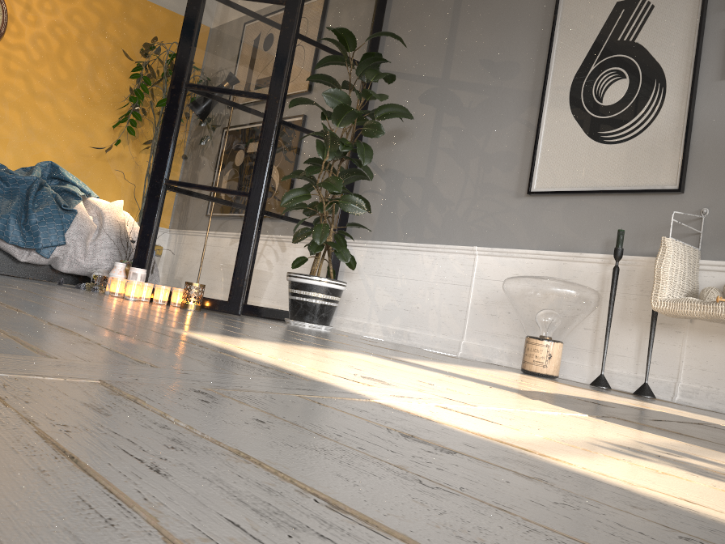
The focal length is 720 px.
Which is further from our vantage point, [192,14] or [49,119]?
[49,119]

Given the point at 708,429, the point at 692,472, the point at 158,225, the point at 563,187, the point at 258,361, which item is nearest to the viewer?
the point at 692,472

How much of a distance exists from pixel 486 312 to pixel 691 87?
1466 millimetres

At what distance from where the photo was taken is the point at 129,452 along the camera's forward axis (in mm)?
599

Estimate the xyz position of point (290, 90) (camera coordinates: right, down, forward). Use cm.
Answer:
(-45, -114, 445)

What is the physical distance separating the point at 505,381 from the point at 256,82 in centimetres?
234

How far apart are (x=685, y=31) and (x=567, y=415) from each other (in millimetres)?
2331

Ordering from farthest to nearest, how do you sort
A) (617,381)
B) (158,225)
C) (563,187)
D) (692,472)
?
1. (158,225)
2. (563,187)
3. (617,381)
4. (692,472)

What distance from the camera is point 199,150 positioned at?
154 inches

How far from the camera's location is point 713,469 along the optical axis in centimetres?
112

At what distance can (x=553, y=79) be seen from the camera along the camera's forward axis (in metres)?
3.68

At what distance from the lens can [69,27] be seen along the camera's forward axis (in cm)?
609

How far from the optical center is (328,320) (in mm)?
4127

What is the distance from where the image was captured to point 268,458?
662mm

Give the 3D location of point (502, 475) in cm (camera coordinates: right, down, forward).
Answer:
(15, 22, 78)

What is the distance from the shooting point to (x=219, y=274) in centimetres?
386

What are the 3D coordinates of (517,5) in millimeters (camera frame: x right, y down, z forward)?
(880, -1513, 3985)

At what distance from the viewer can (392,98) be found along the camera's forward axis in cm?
467

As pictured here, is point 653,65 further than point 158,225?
No

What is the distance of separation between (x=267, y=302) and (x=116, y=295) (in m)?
1.04

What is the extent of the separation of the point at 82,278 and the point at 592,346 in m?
2.86

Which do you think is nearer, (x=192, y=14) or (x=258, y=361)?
(x=258, y=361)

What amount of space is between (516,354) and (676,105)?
4.54 feet
